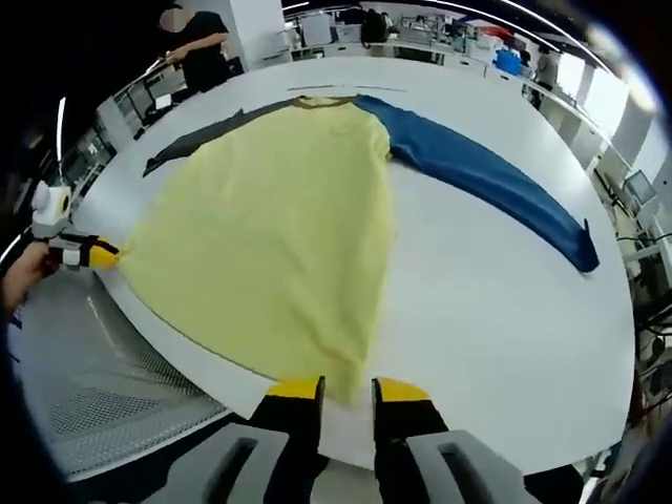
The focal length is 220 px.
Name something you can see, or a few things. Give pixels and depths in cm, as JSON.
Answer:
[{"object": "white table", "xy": [494, 315], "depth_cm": 13.9}, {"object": "yellow garment", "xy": [273, 221], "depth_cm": 19.2}]

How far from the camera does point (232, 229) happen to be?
0.638 feet

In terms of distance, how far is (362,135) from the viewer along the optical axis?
0.233 m

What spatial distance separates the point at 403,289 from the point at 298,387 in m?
0.101

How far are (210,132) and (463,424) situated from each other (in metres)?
0.561

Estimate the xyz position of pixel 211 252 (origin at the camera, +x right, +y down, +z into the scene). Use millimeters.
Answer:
(-127, -19, 186)

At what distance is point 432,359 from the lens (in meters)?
0.132

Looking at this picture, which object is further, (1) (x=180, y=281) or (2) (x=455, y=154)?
(2) (x=455, y=154)

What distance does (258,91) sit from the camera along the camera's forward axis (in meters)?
0.426

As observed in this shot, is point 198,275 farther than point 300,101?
No

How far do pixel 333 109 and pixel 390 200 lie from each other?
0.743 ft

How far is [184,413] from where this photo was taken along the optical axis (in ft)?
0.346

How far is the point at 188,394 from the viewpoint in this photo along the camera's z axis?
4.98 inches

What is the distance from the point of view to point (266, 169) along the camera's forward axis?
9.00 inches

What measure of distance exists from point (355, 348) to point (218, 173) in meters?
0.272

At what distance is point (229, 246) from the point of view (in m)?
0.186

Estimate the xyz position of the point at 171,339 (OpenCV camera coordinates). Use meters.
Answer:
(-0.158, 0.062, 0.151)

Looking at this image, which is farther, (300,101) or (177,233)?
(300,101)
